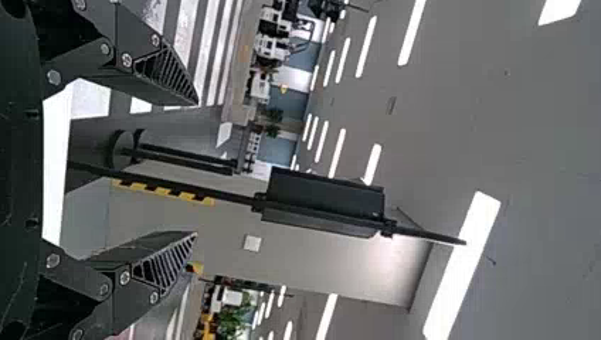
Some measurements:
### What's the depth to pixel (152, 196)?
~2.33 meters

### Please estimate how far pixel (330, 191) lies from pixel (152, 196).
~1.42 meters

### What depth does the camera see pixel (410, 211) at?
~3.08 meters

### Give the depth of pixel (545, 150) relative to the camera.
~1.76 meters

### Pixel (330, 191) or pixel (462, 165), which one's closer?
pixel (330, 191)

### Is the distance from the camera to pixel (438, 203) greater than the distance to pixel (364, 81)?
no

